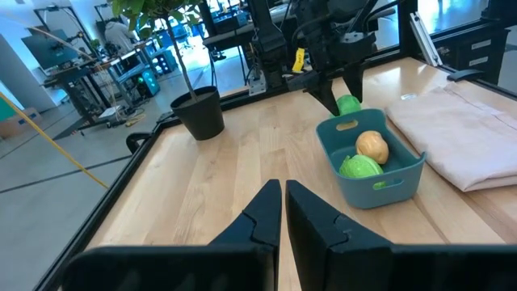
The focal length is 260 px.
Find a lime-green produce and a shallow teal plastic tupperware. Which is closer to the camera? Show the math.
Lime-green produce: pixel (349, 105), depth ≈ 48.1 cm
Shallow teal plastic tupperware: pixel (361, 120), depth ≈ 41.2 cm
Depths: 41.2 < 48.1
Closer: shallow teal plastic tupperware
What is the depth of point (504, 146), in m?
0.320
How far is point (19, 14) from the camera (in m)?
4.059
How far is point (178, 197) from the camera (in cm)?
47.1
